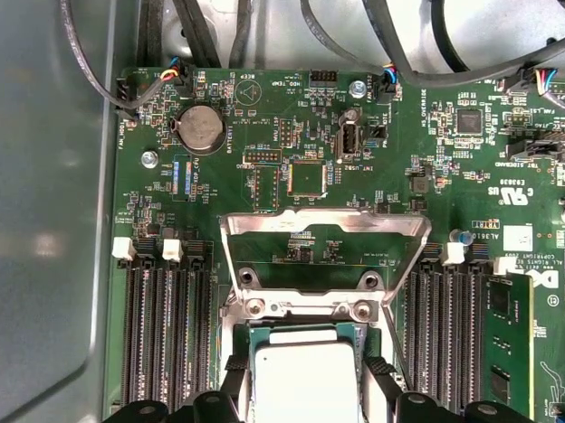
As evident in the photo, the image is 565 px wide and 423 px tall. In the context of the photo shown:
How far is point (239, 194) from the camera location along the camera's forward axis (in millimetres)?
163

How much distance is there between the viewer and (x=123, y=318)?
157 millimetres

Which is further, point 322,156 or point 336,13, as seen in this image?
point 336,13

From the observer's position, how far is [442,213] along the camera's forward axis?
0.163m

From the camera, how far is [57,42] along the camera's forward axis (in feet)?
0.412

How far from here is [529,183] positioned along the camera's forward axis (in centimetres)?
16.3

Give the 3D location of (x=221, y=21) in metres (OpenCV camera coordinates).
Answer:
(-0.032, -0.100, 0.188)

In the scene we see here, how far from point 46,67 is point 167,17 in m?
0.086

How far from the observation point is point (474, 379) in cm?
15.5

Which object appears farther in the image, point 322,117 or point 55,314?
point 322,117

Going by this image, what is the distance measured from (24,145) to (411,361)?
0.169 meters

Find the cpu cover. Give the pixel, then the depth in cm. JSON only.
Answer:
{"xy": [327, 217], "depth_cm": 16.2}

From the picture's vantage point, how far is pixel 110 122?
0.162 meters

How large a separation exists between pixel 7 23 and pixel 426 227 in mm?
165

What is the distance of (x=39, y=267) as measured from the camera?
11.9cm

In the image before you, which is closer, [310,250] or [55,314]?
[55,314]

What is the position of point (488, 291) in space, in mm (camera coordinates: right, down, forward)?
(88, 34, 152)

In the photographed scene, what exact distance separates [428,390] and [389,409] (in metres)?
0.058

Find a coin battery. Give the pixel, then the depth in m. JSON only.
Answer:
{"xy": [200, 126], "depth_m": 0.161}
